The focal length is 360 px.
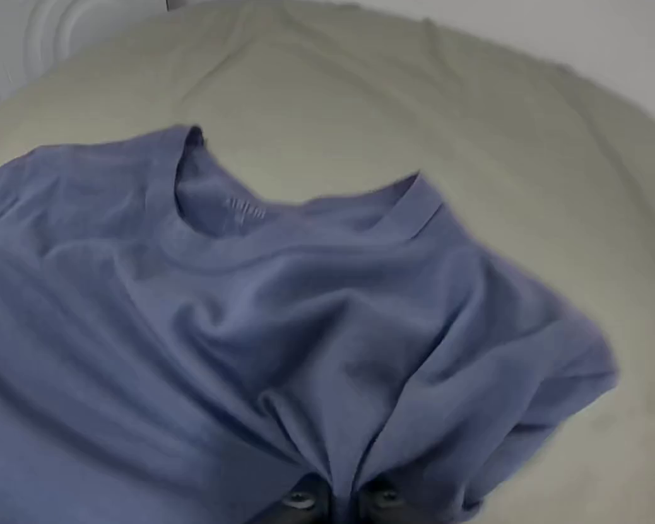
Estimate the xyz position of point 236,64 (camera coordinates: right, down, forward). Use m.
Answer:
(-0.097, -0.216, 0.349)

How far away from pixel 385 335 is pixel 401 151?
153mm

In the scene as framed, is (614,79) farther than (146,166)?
Yes

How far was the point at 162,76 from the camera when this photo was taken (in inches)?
13.13

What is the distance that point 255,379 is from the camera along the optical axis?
12.9 cm

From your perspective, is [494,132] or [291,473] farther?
[494,132]

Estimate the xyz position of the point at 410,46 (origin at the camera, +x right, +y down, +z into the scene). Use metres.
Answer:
(0.112, -0.312, 0.452)

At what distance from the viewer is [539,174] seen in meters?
0.25

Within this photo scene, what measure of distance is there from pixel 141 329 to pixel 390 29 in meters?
0.60

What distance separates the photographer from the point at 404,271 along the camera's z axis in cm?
16.6

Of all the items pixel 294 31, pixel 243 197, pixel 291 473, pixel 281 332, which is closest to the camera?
pixel 291 473

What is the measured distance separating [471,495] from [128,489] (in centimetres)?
13.3

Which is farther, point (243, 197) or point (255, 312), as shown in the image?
point (243, 197)

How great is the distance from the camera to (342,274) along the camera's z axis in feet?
0.52

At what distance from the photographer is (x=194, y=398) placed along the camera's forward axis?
12.3 cm

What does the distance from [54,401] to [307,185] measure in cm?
17.3

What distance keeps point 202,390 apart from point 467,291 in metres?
0.12

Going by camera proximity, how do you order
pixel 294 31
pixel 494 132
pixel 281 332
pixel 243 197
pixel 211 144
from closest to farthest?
pixel 281 332
pixel 243 197
pixel 211 144
pixel 494 132
pixel 294 31

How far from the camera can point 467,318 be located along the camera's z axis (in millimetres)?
148

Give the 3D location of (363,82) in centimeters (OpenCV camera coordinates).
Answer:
(3.3, -17.7, 32.6)

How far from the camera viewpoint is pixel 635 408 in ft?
0.42

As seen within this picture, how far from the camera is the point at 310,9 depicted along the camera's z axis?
61.5 centimetres

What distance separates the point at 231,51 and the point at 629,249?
45.3 cm
